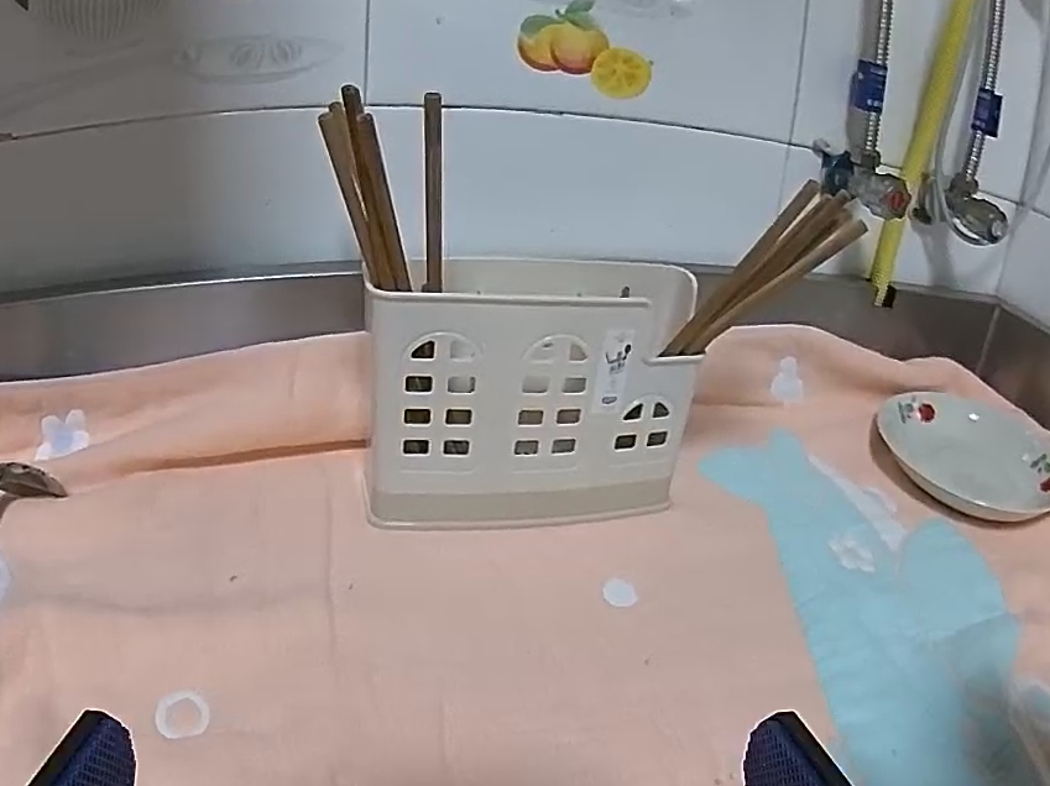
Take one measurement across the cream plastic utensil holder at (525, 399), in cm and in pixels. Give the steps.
Physical size ≈ 15.6 cm
Edges: (532, 260), (536, 523)
Size in the image = sqrt((536 - 532)^2 + (523 - 260)^2) = 263 px
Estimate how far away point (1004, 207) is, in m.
0.562
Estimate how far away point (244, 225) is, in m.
0.468
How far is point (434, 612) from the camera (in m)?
0.385
